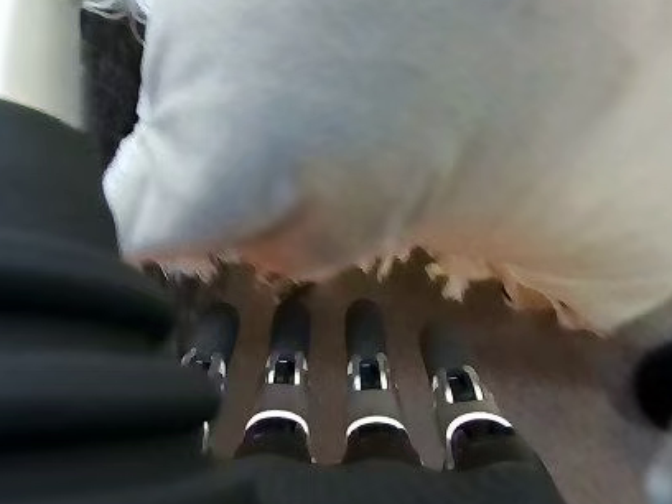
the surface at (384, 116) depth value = 14cm.
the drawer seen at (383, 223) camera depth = No drawer in view.
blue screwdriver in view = 0.
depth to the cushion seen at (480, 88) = 15cm.
